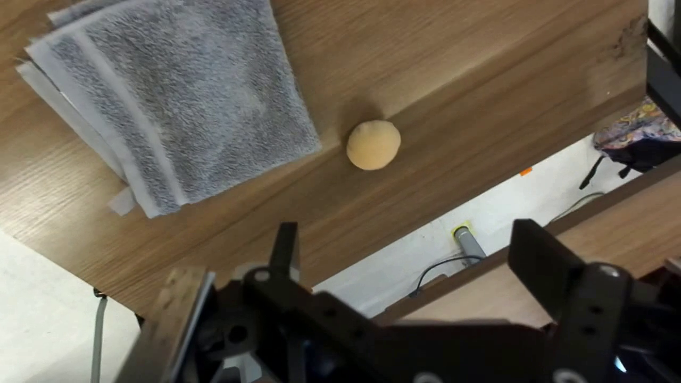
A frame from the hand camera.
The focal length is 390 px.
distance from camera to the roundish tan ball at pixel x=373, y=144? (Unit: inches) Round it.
14 in
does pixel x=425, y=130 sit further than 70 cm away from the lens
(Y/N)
N
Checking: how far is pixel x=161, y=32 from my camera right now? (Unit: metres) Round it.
0.27 m
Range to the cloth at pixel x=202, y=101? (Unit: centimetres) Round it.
30 cm
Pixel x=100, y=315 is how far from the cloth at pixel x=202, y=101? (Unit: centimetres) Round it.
129 cm
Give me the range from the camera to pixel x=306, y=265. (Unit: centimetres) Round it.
47 cm
